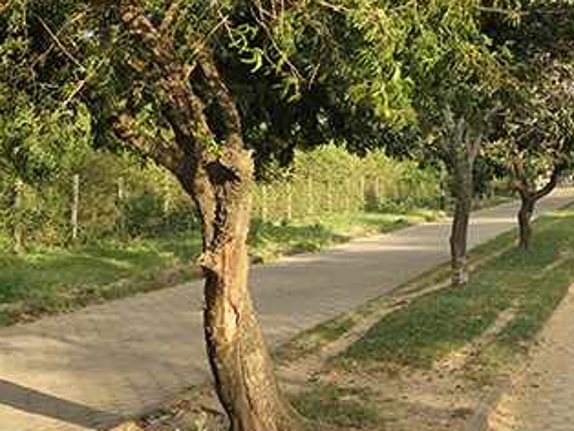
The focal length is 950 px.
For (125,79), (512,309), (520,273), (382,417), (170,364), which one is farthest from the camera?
(520,273)

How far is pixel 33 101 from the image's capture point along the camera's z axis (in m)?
6.14

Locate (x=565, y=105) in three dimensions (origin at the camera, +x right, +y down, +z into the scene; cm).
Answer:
(457, -180, 1518)

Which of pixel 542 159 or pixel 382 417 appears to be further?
pixel 542 159

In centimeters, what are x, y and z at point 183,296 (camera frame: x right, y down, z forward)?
(-161, 128, 1596)

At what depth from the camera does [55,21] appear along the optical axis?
6.03 meters

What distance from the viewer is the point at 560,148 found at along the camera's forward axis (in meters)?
18.3

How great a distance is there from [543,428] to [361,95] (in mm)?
3716

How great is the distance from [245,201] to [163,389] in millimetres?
3643

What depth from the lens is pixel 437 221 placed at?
3951 cm

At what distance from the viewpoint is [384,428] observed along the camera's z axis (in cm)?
694

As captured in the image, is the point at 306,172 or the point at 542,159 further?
the point at 306,172

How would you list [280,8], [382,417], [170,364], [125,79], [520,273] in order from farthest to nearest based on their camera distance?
[520,273] → [170,364] → [382,417] → [125,79] → [280,8]

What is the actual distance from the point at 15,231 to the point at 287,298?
611 centimetres

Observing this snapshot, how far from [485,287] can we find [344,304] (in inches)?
84.4

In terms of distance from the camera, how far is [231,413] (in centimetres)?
631

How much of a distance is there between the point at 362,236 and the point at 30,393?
21.3 m

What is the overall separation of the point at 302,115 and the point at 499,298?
6.39m

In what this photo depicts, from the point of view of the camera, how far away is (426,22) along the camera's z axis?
5272mm

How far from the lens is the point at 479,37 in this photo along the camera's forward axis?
5924 mm

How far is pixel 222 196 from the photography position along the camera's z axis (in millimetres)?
6012

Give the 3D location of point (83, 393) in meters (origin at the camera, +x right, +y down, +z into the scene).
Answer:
(-1.80, 1.59, 9.16)
